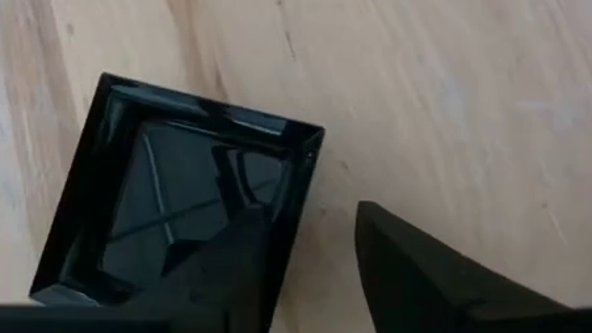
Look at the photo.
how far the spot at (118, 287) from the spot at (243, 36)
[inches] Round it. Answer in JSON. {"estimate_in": 3}
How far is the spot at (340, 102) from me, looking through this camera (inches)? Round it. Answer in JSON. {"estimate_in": 5}
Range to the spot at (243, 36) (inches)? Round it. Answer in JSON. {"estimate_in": 5}
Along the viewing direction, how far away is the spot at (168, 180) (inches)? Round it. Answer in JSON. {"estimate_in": 4}
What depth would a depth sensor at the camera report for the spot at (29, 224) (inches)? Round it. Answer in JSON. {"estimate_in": 5}
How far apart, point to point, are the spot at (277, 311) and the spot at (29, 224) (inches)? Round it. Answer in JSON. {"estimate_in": 3}
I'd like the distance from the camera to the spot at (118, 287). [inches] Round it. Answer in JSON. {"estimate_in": 4}
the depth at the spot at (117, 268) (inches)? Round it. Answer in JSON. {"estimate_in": 4}
